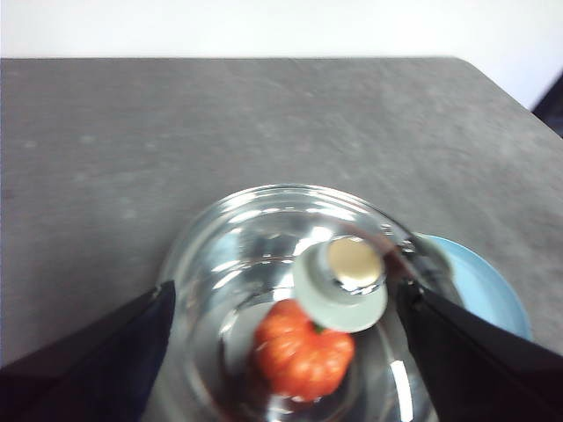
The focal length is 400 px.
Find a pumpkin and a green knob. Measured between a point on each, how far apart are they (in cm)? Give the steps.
Pumpkin: pixel (299, 356), depth ≈ 29.5 cm
Green knob: pixel (343, 281), depth ≈ 25.0 cm
Offset in the image plane ≈ 6.8 cm
Depth offset = 29.5 - 25.0 = 4.5 cm
Total distance = sqrt(offset in the image plane^2 + depth offset^2) = sqrt(6.8^2 + 4.5^2) = 8.2 cm
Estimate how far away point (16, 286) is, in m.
0.387
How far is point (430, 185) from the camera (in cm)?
66.8
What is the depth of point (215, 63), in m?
0.759
